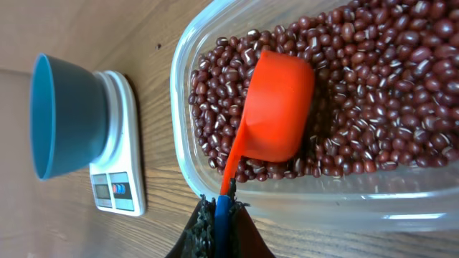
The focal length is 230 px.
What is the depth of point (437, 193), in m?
0.122
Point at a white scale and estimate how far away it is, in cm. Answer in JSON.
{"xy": [115, 169], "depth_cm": 33.7}
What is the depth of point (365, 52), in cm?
12.0
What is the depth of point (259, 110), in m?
0.108
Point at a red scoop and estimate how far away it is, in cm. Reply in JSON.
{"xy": [281, 89], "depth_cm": 10.7}
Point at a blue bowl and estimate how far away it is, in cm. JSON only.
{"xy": [69, 115], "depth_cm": 26.3}
